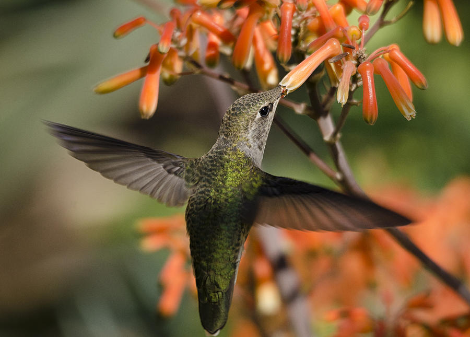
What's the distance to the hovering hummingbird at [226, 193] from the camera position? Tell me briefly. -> 26.3 cm from the camera.
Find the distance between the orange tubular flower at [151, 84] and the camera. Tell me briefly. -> 25.6 cm or so.
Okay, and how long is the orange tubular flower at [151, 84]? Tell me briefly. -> About 2.4 cm.
